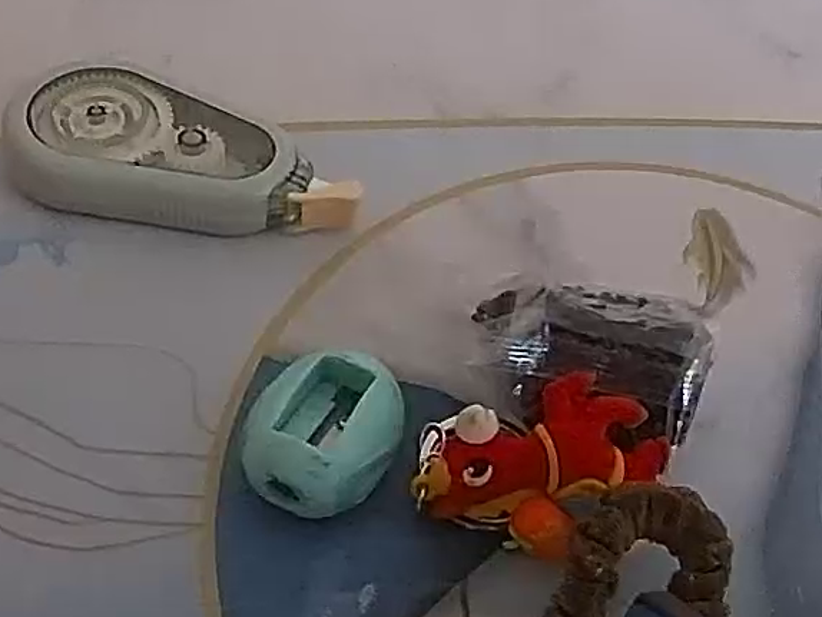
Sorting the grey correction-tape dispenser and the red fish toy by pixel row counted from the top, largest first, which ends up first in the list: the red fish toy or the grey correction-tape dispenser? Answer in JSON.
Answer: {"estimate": "the red fish toy"}
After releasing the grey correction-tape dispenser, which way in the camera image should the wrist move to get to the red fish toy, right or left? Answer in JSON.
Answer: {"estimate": "right"}
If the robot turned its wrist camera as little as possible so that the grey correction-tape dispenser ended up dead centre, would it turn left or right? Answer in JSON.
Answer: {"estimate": "left"}
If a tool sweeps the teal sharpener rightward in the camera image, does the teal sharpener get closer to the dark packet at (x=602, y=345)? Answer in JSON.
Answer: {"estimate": "yes"}
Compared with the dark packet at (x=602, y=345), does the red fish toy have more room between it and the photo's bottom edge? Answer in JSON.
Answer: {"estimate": "no"}
